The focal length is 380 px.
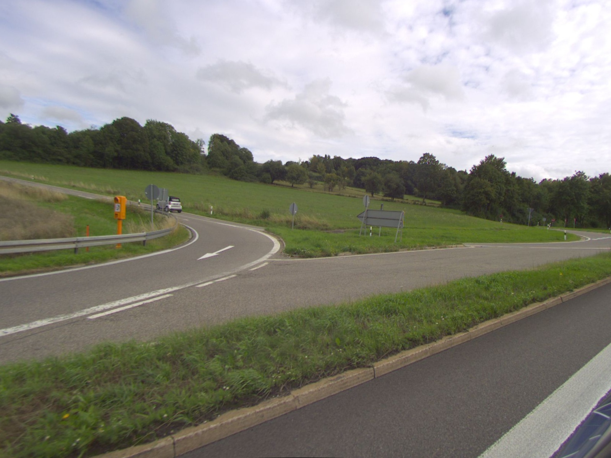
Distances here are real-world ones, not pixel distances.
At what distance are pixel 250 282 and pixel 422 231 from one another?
2848 cm

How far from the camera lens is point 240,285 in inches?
334

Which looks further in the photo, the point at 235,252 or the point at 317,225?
the point at 317,225

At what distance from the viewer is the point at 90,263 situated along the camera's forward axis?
11.7 m

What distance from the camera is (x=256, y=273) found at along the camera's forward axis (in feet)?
34.1

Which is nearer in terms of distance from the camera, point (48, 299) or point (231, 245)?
point (48, 299)

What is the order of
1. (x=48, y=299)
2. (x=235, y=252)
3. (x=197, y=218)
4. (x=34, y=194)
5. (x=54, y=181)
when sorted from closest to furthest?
1. (x=48, y=299)
2. (x=235, y=252)
3. (x=197, y=218)
4. (x=34, y=194)
5. (x=54, y=181)

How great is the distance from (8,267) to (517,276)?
40.8 ft

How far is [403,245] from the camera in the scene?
1965 cm

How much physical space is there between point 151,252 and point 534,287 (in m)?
12.9

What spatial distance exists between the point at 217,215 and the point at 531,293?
33.9 m

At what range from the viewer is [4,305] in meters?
6.28

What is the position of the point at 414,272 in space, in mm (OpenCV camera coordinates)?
(3226, 1229, 11228)

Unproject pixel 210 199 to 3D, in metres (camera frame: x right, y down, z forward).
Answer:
(-15.40, -4.60, 60.89)

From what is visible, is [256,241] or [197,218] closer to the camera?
[256,241]

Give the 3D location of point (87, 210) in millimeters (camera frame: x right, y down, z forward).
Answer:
(-19903, -1644, 34283)

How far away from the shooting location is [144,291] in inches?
302

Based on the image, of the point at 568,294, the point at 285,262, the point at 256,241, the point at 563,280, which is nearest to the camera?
the point at 568,294

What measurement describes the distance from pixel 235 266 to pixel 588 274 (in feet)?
30.7

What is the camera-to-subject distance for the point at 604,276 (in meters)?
10.3

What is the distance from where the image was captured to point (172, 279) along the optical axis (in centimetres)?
904

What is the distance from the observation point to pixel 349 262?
13.7m

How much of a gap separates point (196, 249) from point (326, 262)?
6.10 meters
